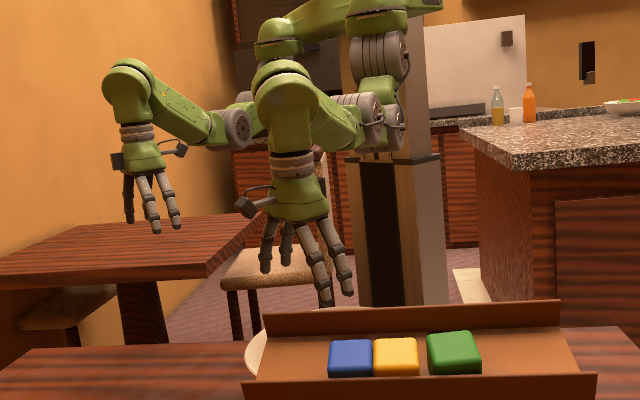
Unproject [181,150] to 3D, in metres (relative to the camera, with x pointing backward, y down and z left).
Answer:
(-1.006, -0.095, 0.266)

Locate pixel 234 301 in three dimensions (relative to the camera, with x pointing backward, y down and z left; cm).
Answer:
(-218.2, 42.2, 35.6)

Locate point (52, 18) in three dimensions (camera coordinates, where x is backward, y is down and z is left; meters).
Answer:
(-2.319, -0.803, 1.183)

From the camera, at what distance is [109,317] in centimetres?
257.6

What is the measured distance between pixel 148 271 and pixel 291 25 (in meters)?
0.83

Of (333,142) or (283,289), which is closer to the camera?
(333,142)

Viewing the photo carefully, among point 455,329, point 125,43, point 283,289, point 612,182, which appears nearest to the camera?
point 455,329

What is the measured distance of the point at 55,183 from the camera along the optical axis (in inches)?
88.62

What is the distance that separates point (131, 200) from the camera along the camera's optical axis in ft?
3.35

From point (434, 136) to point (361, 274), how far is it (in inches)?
92.31

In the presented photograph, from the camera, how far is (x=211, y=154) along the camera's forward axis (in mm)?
4169

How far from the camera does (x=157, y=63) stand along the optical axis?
3330 millimetres

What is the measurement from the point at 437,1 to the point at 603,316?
4.260 ft

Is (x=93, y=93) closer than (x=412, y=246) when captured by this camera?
No

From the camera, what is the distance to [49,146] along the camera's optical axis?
223.1cm

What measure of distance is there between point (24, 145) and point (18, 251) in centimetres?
43.1

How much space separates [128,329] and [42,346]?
44.5 centimetres

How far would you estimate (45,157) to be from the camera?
86.62 inches

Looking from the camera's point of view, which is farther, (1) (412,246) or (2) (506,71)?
(2) (506,71)

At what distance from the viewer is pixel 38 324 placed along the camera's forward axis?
1939 mm

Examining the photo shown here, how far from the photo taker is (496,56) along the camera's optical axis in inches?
145.87

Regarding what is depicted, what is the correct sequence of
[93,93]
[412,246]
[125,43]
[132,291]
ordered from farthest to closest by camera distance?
[125,43] > [93,93] > [132,291] > [412,246]

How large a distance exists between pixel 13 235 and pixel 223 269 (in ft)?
6.96
